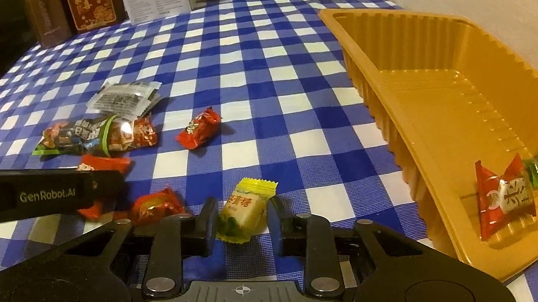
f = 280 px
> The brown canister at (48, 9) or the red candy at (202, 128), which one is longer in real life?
the brown canister
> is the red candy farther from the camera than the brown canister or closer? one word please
closer
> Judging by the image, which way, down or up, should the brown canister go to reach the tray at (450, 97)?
down
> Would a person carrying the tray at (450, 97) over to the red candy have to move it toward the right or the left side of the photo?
left
